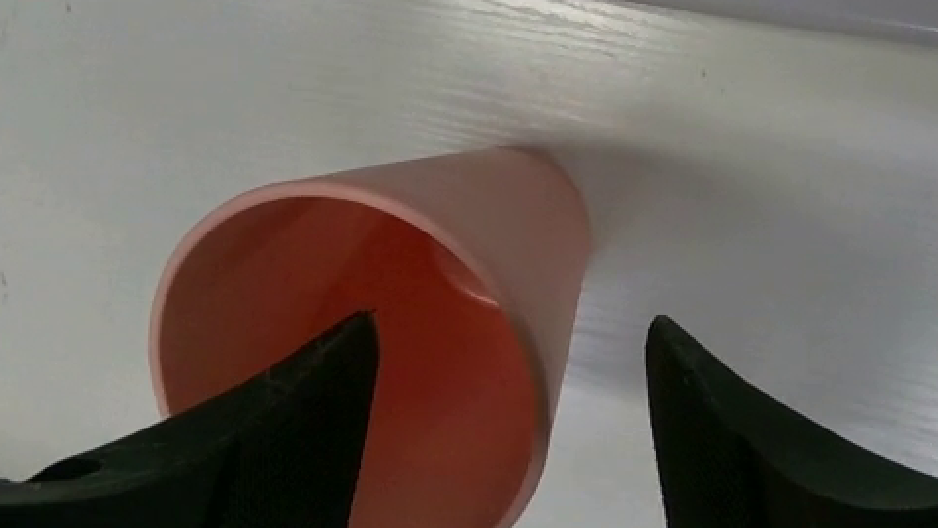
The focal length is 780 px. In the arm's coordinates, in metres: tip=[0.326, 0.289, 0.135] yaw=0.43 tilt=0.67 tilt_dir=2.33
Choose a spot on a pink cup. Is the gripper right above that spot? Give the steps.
Pink cup: pixel (464, 247)
Spot straight below the gripper: (541, 293)
Gap right in the image ≈ -0.006 m
Gap up in the image ≈ 0.018 m
Image right, in the arm's axes = (cos(yaw), sin(yaw)) = (cos(0.43), sin(0.43)) = (0.909, 0.417)
Image up, in the arm's axes = (-sin(yaw), cos(yaw)) = (-0.417, 0.909)
Move = gap right × image right + gap up × image up = -0.006 × (0.909, 0.417) + 0.018 × (-0.417, 0.909) = (-0.013, 0.014) m
Target = tip + move = (0.326, 0.289) + (-0.013, 0.014) = (0.313, 0.303) m
Length of the move = √((-0.013)² + 0.014²) = 0.019 m
Lined up (within 0.02 m)? 0.019 < 0.02, so yes
